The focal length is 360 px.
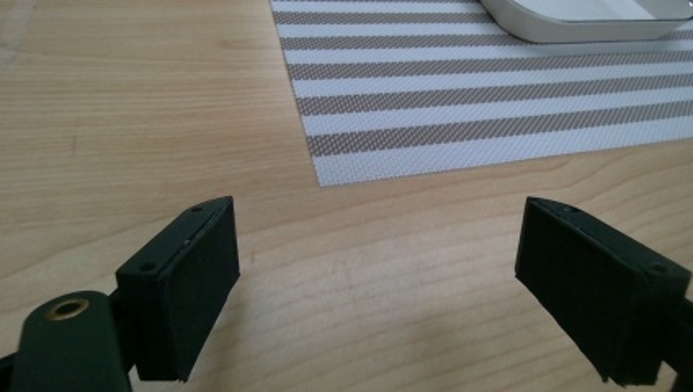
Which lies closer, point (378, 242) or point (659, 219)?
point (378, 242)

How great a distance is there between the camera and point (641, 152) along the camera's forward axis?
18.1 centimetres

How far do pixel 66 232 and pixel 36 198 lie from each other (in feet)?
0.059

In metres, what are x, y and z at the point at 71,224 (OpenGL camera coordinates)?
(-0.089, -0.010, -0.114)

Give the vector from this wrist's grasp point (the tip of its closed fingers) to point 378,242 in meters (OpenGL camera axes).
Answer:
(0.001, -0.010, -0.016)

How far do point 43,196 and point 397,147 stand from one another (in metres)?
0.132

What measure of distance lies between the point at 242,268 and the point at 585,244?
9.4cm

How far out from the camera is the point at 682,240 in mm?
153

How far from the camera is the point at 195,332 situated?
0.070m

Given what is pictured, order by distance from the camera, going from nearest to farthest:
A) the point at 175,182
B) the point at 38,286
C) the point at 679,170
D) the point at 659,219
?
the point at 38,286, the point at 175,182, the point at 659,219, the point at 679,170

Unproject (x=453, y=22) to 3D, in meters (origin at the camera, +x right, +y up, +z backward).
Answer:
(0.068, 0.109, -0.221)

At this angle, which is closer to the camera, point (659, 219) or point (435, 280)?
point (435, 280)

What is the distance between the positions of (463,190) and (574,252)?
7.6 cm

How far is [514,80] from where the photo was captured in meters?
0.197

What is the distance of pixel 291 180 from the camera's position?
0.137m

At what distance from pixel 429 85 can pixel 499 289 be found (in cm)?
10.7

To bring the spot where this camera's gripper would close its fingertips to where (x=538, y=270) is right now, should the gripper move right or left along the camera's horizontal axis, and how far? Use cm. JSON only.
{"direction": "right", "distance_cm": 3.6}

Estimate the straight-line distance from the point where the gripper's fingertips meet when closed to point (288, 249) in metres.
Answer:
0.033

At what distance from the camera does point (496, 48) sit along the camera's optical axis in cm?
21.2

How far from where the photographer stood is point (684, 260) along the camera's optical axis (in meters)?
0.147

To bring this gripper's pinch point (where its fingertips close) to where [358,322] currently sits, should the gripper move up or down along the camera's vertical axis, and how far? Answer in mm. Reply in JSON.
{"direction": "down", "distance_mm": 34}

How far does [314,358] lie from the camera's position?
10.4cm

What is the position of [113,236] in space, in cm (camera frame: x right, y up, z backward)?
(-7.5, -1.3, -11.5)

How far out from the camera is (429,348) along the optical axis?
11.1cm

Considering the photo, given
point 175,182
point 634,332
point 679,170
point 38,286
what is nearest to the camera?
point 634,332

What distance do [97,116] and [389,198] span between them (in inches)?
4.72

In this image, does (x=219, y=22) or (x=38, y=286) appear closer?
(x=38, y=286)
